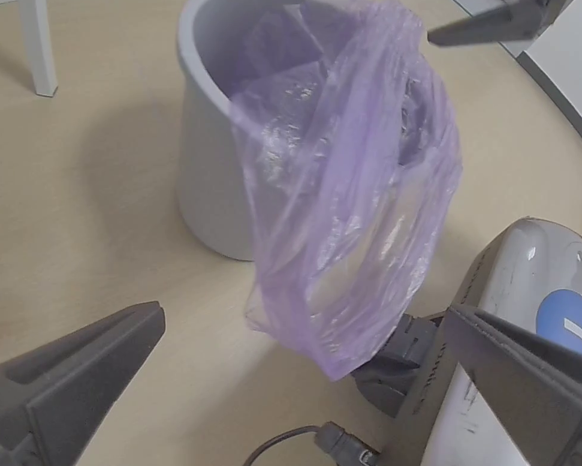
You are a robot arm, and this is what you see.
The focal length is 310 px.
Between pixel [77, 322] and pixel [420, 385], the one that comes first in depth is pixel [420, 385].
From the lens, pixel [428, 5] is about 130.1 centimetres away.
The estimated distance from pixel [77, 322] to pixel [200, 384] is 14.0 centimetres.
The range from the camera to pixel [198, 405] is 30.5 centimetres.
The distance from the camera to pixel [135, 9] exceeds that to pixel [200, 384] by 15.5 centimetres.
